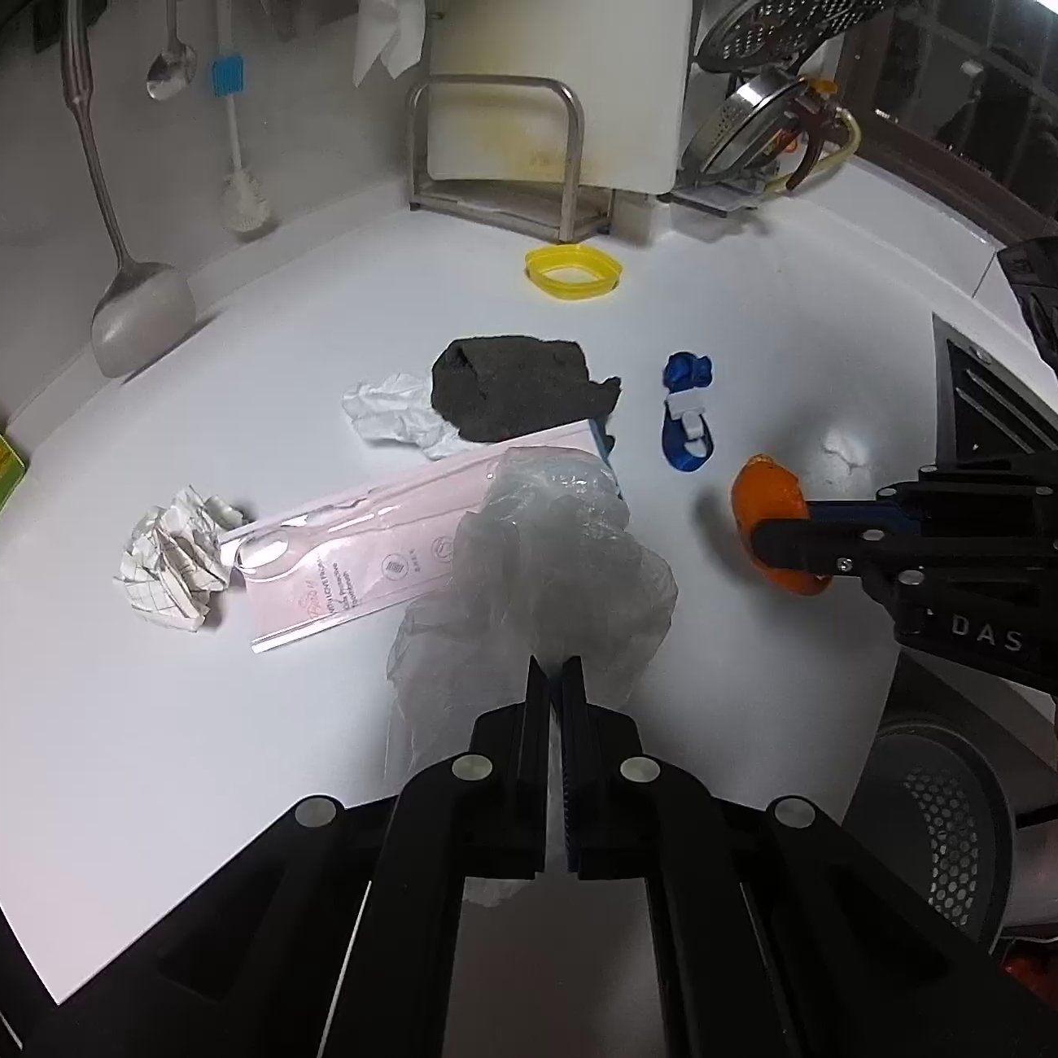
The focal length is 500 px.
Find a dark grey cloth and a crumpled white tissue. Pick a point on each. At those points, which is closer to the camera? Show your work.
Dark grey cloth: at (514, 390), depth ≈ 23.6 cm
Crumpled white tissue: at (391, 407), depth ≈ 26.0 cm
Compare the depths: 23.6 < 26.0
Answer: dark grey cloth
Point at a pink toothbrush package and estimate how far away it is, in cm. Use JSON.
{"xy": [360, 562], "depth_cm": 20.4}
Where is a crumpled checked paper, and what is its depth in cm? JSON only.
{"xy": [176, 562], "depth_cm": 17.0}
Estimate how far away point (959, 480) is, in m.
0.14
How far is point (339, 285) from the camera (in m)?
0.36
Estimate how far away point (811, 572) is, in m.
0.15
